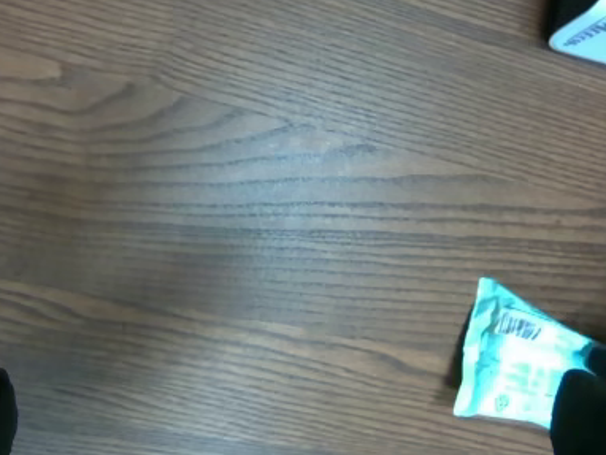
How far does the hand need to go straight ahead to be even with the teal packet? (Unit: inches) 7.4 inches.
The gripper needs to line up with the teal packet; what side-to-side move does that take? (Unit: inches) 6.2 inches right.
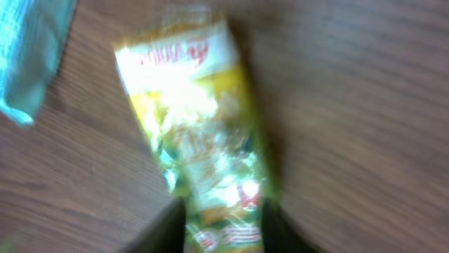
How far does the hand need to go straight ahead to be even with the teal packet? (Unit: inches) 2.9 inches.
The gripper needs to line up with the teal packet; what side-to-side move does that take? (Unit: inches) 4.3 inches left.
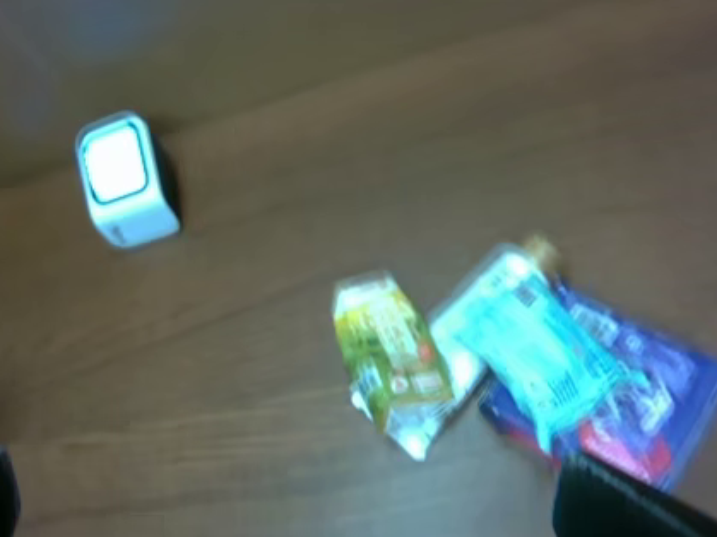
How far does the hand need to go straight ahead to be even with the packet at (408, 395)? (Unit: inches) 10.9 inches.
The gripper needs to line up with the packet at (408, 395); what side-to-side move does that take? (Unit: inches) 3.7 inches right.
